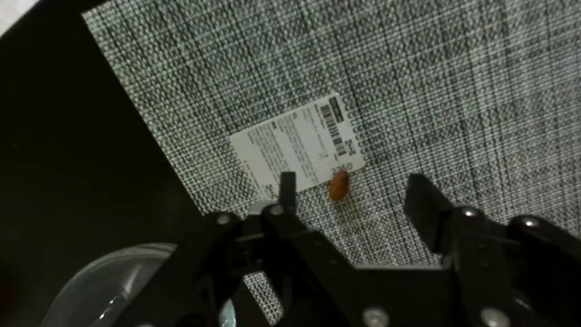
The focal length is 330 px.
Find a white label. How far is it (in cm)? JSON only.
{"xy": [297, 142], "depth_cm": 17.8}
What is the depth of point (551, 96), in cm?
17.4
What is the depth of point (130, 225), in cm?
19.5
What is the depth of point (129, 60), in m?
0.16
